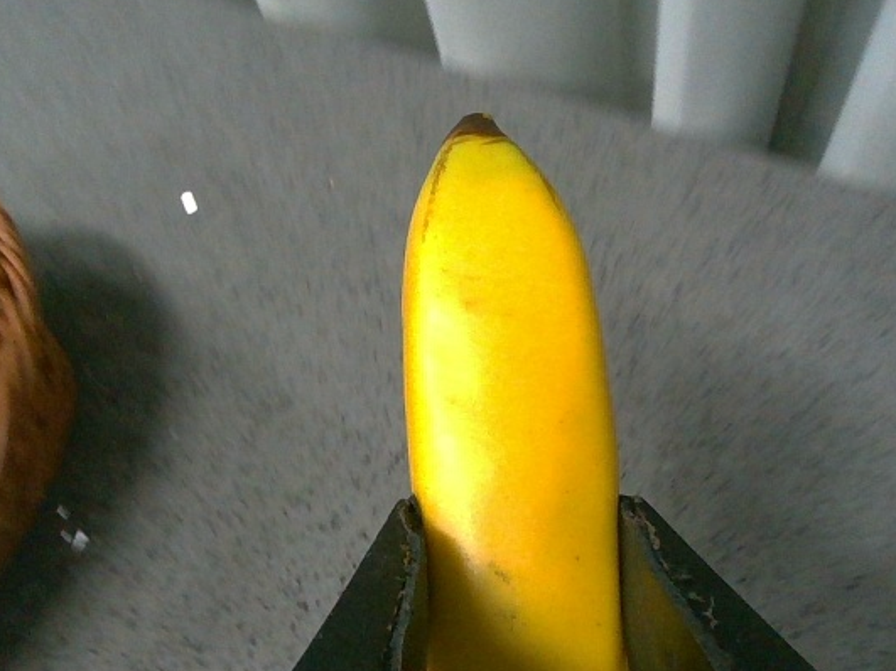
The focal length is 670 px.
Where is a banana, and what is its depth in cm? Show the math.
Location: (505, 381)
Endpoints: (409, 442), (613, 434)
Span in pixels = √((613 - 409)² + (442 - 434)²) = 204 px
Real span ≈ 2.9 cm
Depth = focal length · real span / span in pixels = 670 · 2.9 / 204 = 9.5 cm
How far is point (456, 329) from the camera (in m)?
0.095
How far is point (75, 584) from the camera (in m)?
0.268
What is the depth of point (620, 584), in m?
0.093
